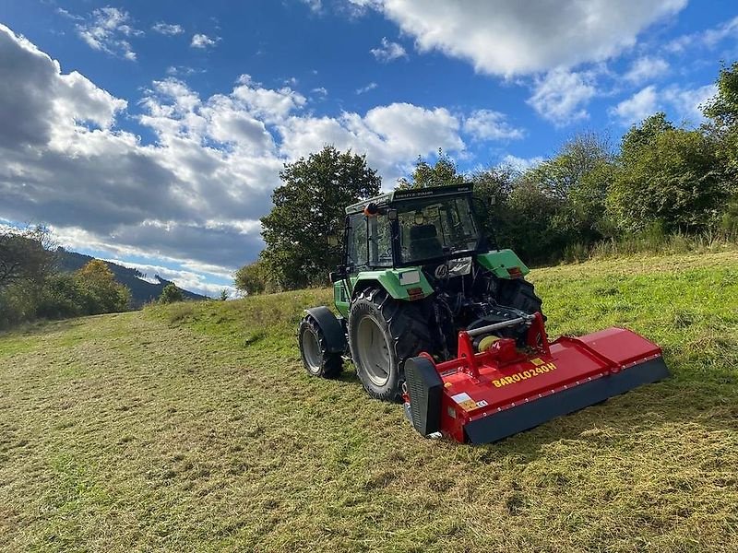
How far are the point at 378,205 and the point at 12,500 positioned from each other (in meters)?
4.05

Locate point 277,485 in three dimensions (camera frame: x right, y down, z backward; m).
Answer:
(-0.66, 1.49, -3.39)

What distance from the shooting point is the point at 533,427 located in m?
3.44

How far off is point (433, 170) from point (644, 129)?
10275 millimetres

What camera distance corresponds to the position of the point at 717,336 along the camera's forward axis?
471cm

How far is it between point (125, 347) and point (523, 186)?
18.8 m

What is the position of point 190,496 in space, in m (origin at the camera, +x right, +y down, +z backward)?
(-1.28, 1.57, -3.40)

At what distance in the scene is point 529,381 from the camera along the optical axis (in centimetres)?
357

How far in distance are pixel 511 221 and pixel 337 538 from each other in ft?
67.1

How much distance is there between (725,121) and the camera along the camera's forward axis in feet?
49.6

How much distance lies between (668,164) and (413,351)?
14.9 meters

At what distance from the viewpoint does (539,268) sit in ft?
57.5

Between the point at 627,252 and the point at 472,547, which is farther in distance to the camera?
the point at 627,252

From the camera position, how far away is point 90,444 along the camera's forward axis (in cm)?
474

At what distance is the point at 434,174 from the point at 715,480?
2475cm

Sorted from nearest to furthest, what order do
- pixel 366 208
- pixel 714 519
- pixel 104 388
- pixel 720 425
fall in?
pixel 714 519, pixel 720 425, pixel 366 208, pixel 104 388

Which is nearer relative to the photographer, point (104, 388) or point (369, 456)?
point (369, 456)

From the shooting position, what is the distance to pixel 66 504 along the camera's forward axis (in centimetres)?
354

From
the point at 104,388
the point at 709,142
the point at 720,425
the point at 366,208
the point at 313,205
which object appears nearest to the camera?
the point at 720,425

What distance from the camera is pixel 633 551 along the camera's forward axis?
2.19 metres

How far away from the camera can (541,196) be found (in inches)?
880

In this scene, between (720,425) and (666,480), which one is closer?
(666,480)

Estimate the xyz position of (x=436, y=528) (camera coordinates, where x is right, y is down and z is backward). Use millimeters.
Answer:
(370, 1378, -2594)
